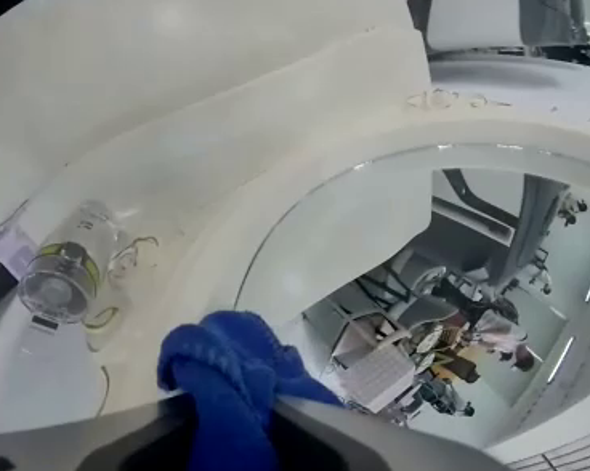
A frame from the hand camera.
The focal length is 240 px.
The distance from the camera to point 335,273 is 670 millimeters.
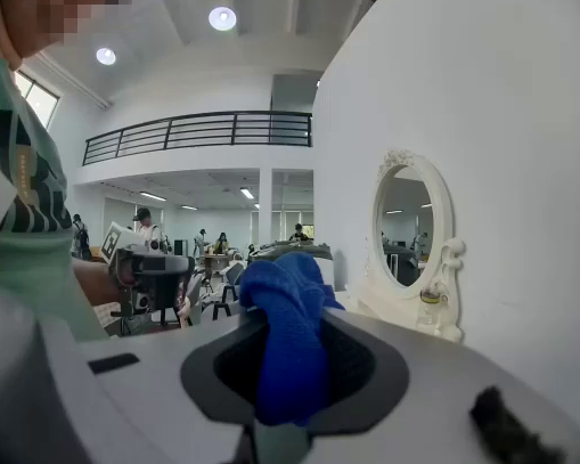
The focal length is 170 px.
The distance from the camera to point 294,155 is 2966 millimeters.
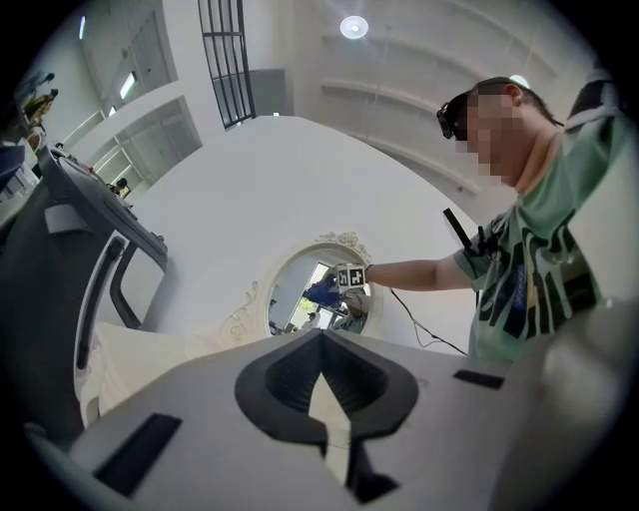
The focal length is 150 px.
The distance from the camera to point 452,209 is 1026 millimeters.
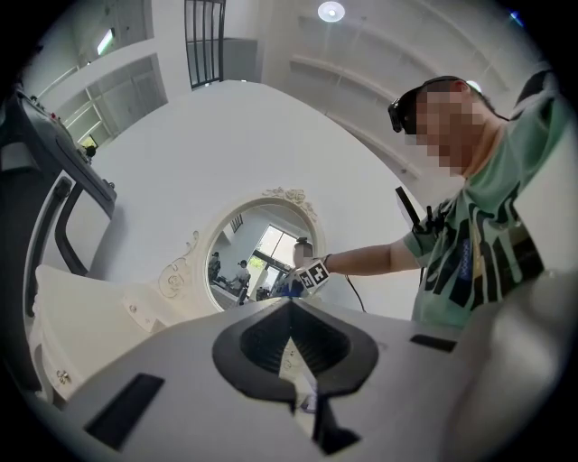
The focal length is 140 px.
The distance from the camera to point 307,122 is 1156 millimeters.
